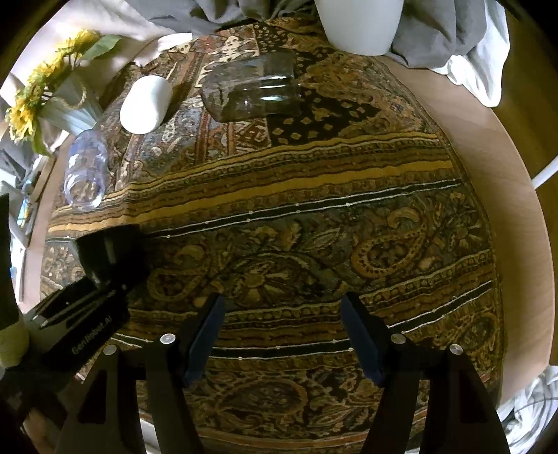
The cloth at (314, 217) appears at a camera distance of 15.6 cm.
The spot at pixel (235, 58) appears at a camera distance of 26.2 cm.
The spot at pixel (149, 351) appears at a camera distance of 6.2 cm.
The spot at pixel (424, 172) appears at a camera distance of 15.2 cm.
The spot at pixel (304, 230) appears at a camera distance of 15.4 cm.
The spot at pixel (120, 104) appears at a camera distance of 30.1 cm.
